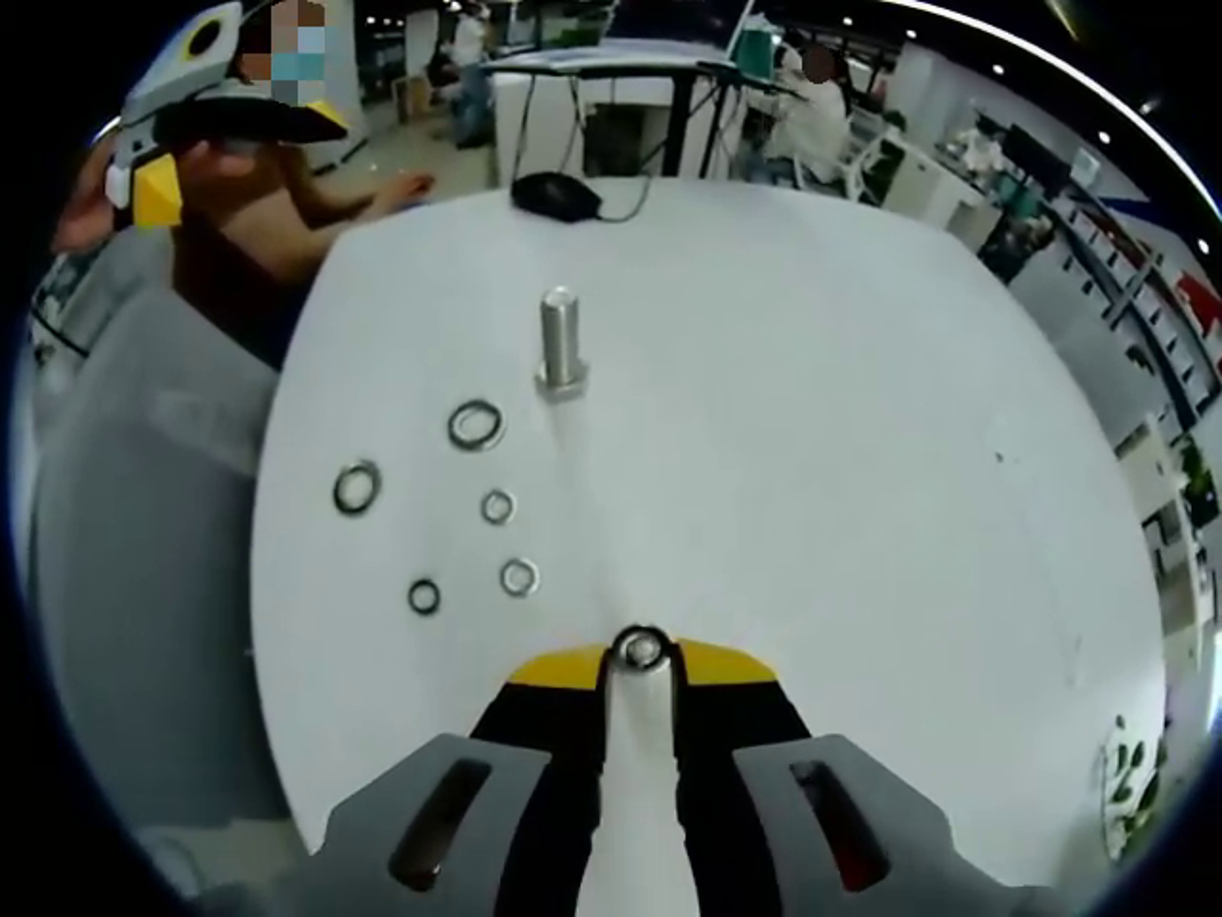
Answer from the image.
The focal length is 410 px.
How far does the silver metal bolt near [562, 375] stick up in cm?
Approx. 6.7 cm.
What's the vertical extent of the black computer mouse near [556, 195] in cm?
Approx. 3.4 cm.
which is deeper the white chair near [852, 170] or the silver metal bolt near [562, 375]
The white chair.
